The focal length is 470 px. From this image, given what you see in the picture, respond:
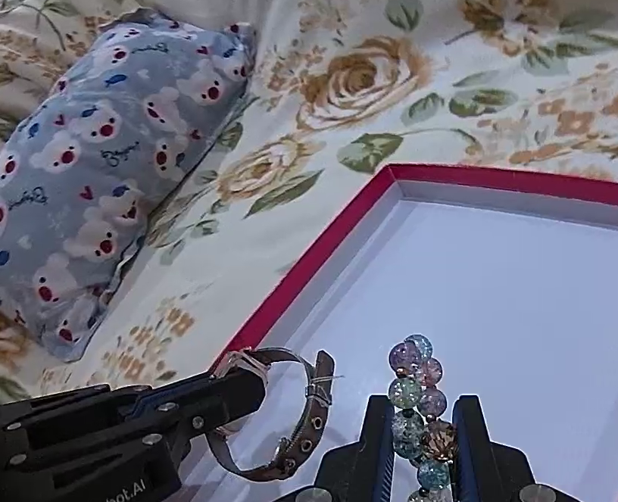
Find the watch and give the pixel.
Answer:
(288, 421)

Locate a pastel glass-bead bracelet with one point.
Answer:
(419, 421)

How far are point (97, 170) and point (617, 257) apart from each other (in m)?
0.589

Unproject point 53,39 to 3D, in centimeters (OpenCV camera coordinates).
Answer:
(-49.2, -38.5, 70.4)

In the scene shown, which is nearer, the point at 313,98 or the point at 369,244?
the point at 369,244

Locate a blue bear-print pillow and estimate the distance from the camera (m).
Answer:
[107,179], 0.579 m

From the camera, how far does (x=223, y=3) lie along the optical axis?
69.5cm

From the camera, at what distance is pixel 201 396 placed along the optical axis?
0.177 m

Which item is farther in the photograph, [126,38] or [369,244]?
[126,38]

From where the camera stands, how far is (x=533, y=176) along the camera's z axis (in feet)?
0.766

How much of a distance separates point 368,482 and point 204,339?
30.0 cm

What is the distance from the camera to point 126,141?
1.964 feet

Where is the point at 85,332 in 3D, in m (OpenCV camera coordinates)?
(-0.294, 0.096, 0.547)

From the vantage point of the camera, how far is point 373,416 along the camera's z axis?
0.356 ft

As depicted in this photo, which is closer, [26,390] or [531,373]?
[531,373]

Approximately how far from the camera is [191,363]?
1.179 feet

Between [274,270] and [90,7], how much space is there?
73.1 cm

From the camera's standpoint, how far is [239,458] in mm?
236

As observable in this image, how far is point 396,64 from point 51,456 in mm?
492

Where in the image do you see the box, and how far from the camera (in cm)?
(561,201), 22.5 cm

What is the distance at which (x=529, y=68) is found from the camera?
38.0cm
